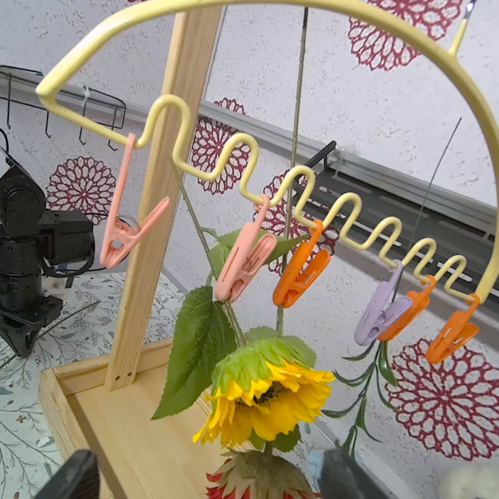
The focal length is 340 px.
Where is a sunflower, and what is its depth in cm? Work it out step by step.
Location: (269, 393)
Edges: (236, 350), (276, 436)
Apparent span = √((276 - 236)² + (436 - 350)²) = 95 px
Actual span ≈ 5.4 cm
Distance = focal length · actual span / apparent span = 340 · 5.4 / 95 = 19.3 cm
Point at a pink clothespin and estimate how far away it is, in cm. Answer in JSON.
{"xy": [245, 260], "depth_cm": 25.8}
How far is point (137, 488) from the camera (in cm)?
43.1
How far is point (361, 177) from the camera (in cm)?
55.6
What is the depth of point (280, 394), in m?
0.206
